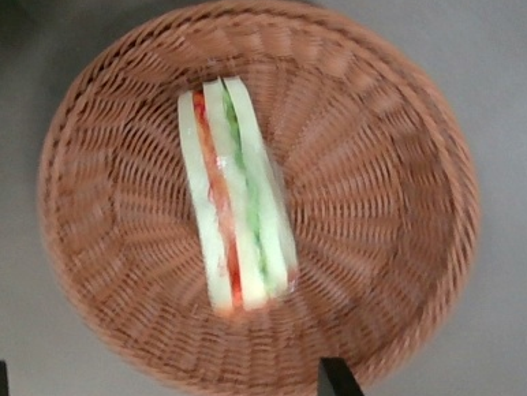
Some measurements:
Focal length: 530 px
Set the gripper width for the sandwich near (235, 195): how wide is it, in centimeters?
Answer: 5.5 centimeters
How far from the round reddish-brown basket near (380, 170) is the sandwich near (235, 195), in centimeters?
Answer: 11.6 centimeters
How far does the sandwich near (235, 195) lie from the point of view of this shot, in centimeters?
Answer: 31.8 centimeters
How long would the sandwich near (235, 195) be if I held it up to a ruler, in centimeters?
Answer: 14.9 centimeters
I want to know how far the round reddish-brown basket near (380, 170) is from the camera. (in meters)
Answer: 0.371 meters
